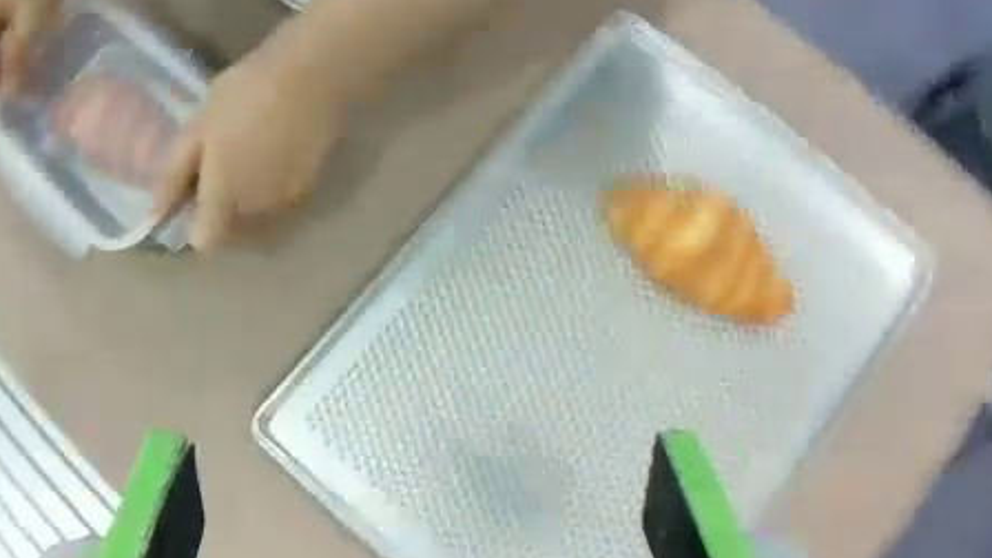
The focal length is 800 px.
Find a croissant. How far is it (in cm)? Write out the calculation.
Location: (691, 240)
Opposite edges: (674, 291), (732, 199)
Apparent size = sqrt((732 - 674)^2 + (291 - 199)^2) = 109 px
True size: about 7.1 cm
Depth = focal length * true size / apparent size = 800 * 7.1 / 109 = 52.1 cm
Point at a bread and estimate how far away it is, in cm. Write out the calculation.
Location: (105, 118)
Opposite edges: (94, 167), (134, 87)
Apparent size = sqrt((134 - 94)^2 + (167 - 87)^2) = 89 px
True size: about 6.7 cm
Depth = focal length * true size / apparent size = 800 * 6.7 / 89 = 60.2 cm
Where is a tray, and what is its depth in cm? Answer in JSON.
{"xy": [474, 417], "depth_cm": 52.2}
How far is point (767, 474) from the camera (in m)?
0.49
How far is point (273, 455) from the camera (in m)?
0.52
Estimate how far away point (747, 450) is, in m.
0.49
